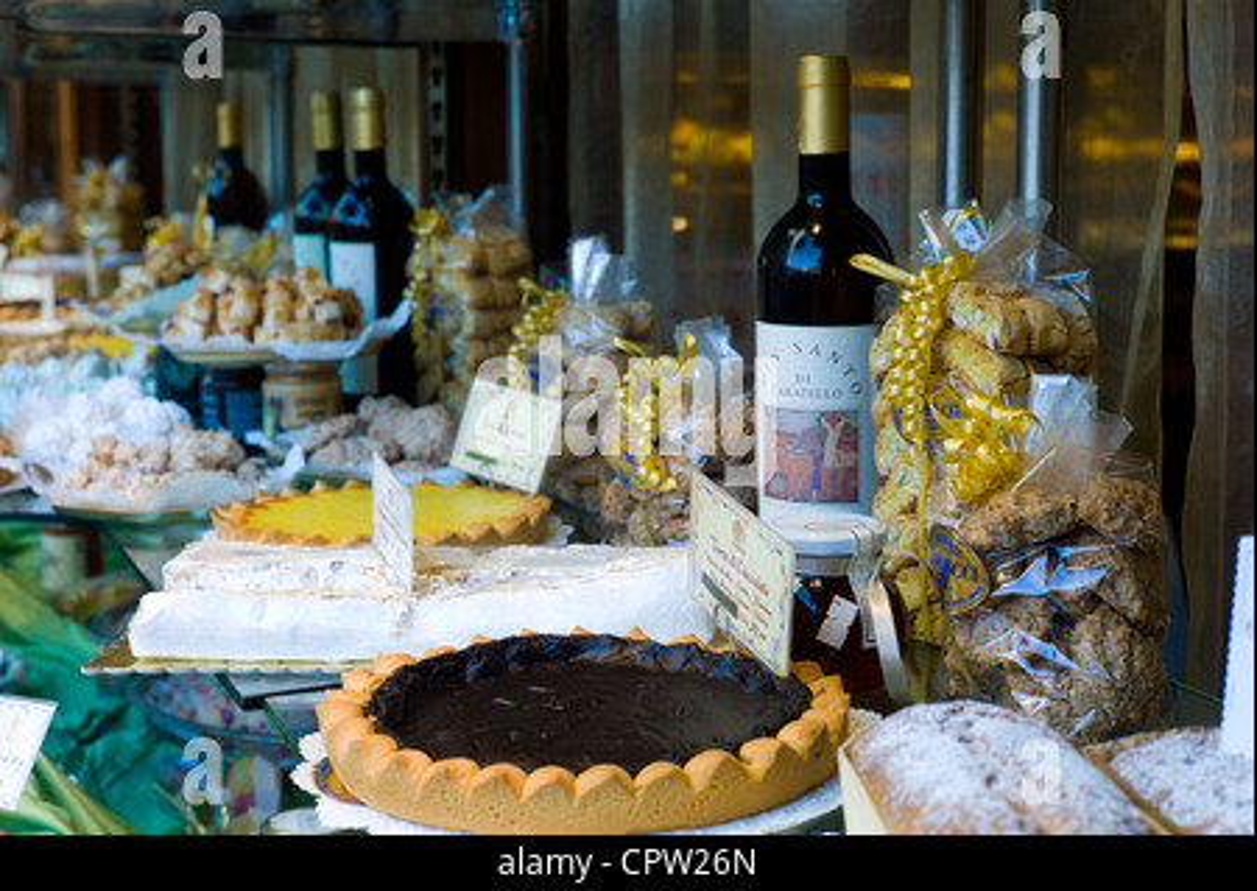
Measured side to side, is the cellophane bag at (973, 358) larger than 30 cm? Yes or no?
No.
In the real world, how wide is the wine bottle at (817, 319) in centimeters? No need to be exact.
Approximately 7 cm.
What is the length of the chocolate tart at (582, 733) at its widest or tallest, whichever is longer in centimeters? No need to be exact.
Approximately 27 cm.
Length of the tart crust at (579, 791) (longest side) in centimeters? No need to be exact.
Approximately 25 cm.
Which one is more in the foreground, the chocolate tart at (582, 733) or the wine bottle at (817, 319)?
The chocolate tart.
